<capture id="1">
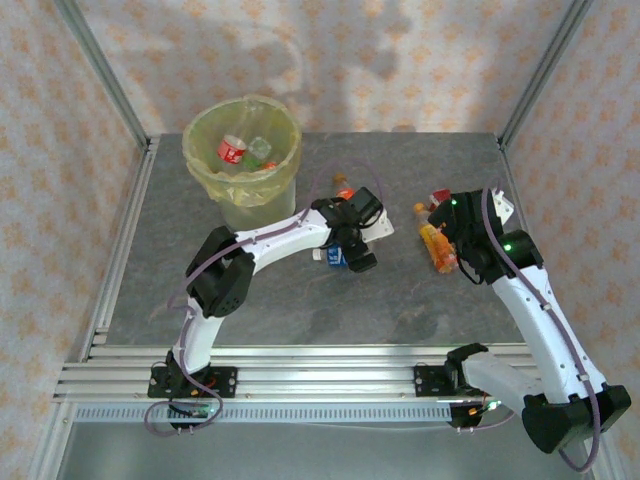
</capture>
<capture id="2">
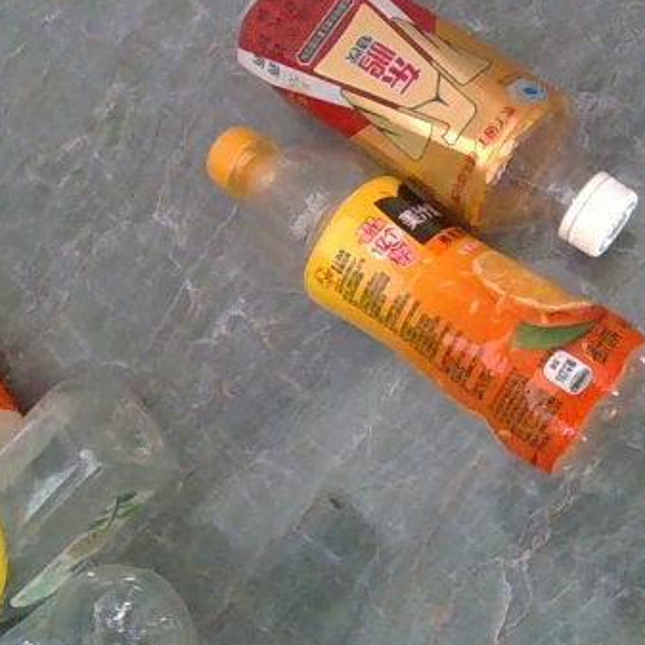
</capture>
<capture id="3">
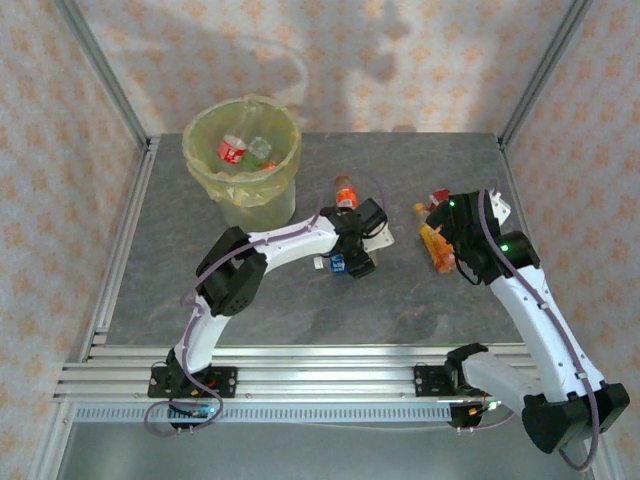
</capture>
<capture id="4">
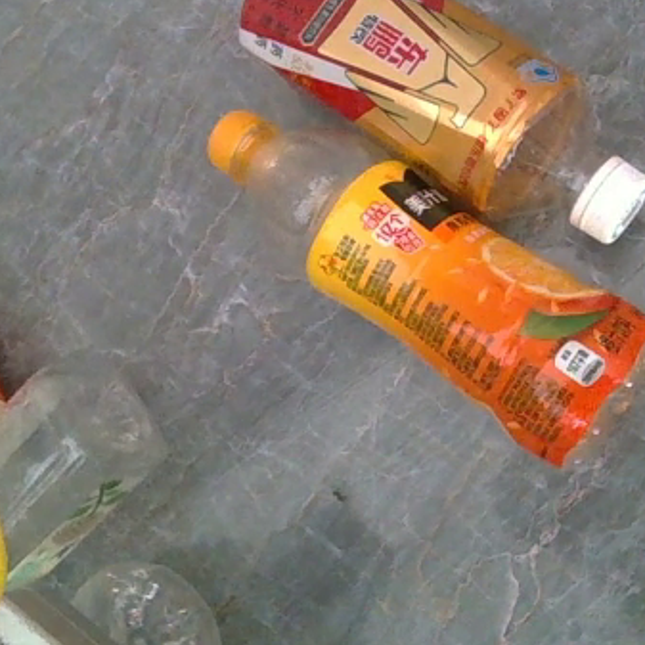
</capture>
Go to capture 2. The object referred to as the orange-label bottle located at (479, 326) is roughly 12cm long.
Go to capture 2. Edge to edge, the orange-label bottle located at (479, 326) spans 5cm.
